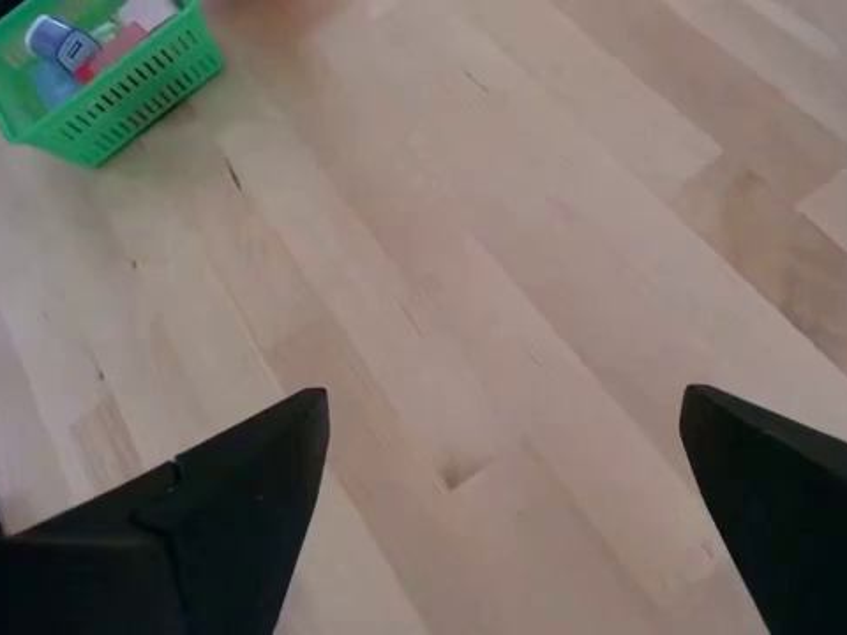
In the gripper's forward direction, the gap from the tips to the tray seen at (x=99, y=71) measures 31 cm.
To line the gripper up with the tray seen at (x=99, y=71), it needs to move 25 cm left.
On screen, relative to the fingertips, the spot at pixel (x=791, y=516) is lower.
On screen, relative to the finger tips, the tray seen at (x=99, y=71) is higher.
